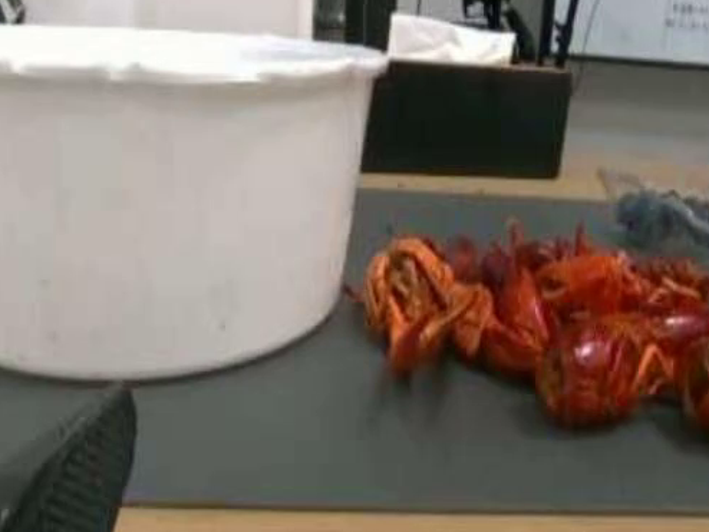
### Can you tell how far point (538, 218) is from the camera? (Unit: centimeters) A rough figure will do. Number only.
53

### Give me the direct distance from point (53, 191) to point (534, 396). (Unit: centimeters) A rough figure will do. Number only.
19

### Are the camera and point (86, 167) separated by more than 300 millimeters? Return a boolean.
False

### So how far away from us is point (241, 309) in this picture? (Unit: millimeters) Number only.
273

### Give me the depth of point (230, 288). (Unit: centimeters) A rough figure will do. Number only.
27

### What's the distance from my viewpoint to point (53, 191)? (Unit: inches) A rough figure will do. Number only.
9

